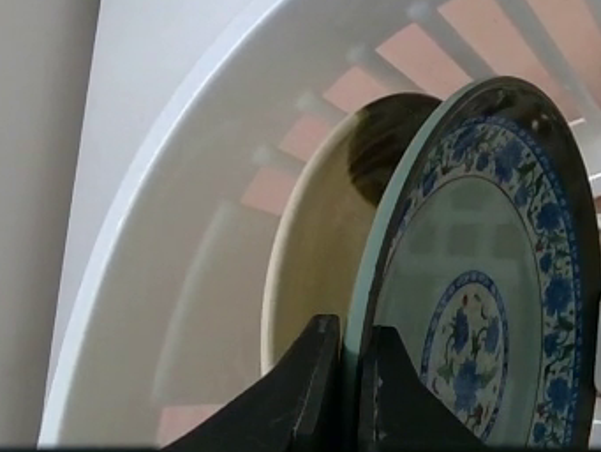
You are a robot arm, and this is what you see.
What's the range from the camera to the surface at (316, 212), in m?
It's roughly 0.190 metres from the lens.

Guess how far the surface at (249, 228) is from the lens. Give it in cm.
23.5 centimetres, roughly.

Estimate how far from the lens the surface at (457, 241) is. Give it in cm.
The surface at (457, 241) sits about 17.9 centimetres away.

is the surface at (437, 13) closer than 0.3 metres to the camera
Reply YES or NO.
YES

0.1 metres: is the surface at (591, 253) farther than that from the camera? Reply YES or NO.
YES

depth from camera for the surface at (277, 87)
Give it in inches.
About 8.1 inches from the camera.

